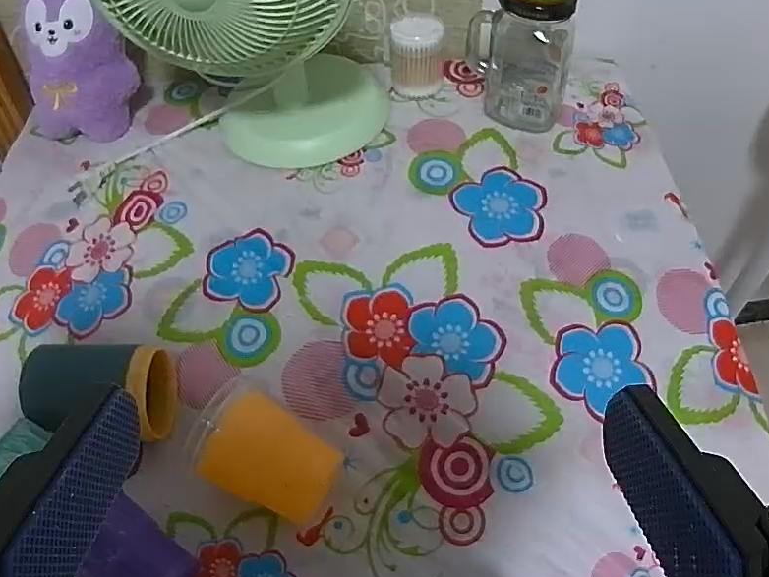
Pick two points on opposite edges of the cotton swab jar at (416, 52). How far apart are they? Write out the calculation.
True span ≈ 8.5 cm
Opposite edges: (416, 15), (416, 95)
Apparent span = 95 - 15 = 80 px
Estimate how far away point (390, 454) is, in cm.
38.0
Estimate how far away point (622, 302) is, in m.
0.447
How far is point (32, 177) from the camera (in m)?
0.589
